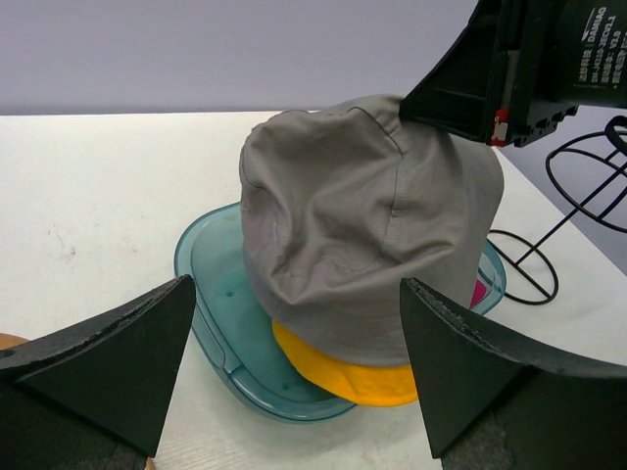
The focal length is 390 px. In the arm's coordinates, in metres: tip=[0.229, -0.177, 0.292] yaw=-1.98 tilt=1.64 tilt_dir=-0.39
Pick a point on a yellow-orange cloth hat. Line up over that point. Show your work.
Yellow-orange cloth hat: pixel (342, 370)
Going straight down, the gripper lands at: (237, 460)
Gap right in the picture: about 0.067 m
Gap up in the picture: about 0.043 m
Picture right, in the arm's axes = (cos(yaw), sin(yaw)) = (cos(-1.98), sin(-1.98)) = (-0.398, -0.917)
Picture up, in the arm's axes = (-sin(yaw), cos(yaw)) = (0.917, -0.398)
Move = gap right * picture right + gap up * picture up = 0.067 * (-0.398, -0.917) + 0.043 * (0.917, -0.398) = (0.013, -0.079) m
Goal = tip + move = (0.229, -0.177) + (0.013, -0.079) = (0.242, -0.256) m
Length of the move = sqrt(0.013^2 + (-0.079)^2) = 0.080 m
Lined up before the move (within 0.02 m)? 0.080 >= 0.02, so no
